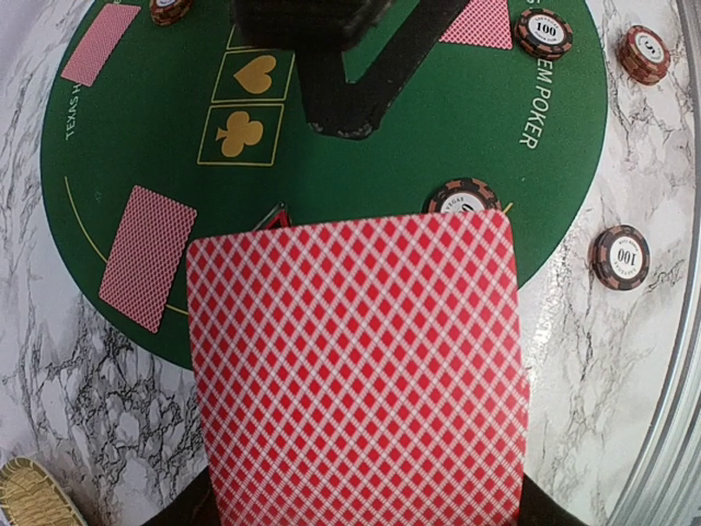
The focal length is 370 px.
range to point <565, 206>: 195 mm
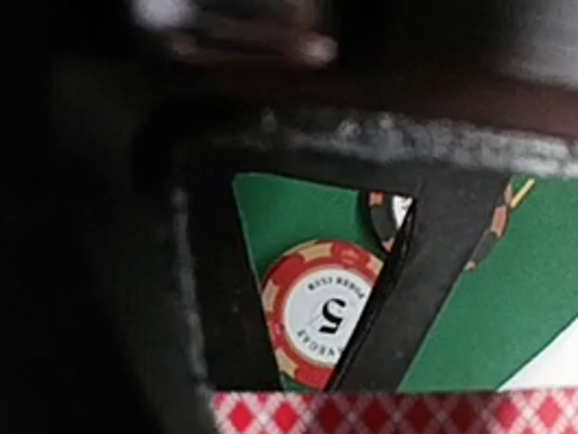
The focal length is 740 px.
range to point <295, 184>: 218 mm
